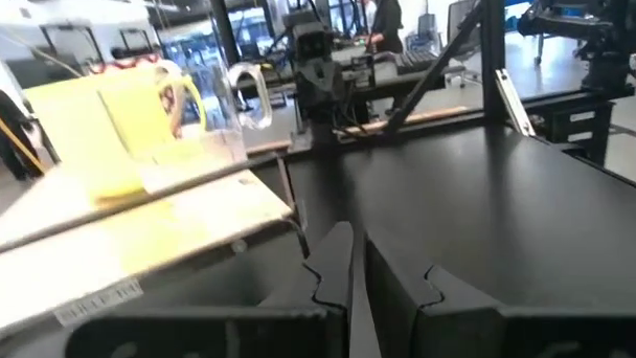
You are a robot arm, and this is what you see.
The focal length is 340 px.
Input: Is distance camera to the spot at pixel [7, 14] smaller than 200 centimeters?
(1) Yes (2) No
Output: (2)
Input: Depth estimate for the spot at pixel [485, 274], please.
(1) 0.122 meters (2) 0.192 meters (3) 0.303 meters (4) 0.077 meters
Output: (3)
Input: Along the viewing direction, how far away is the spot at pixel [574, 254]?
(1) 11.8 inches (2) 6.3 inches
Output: (1)
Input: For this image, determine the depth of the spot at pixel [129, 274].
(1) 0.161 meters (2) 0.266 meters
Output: (1)
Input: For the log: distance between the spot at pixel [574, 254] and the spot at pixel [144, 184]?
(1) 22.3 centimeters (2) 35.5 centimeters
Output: (2)
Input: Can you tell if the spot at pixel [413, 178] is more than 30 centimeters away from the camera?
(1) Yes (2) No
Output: (1)
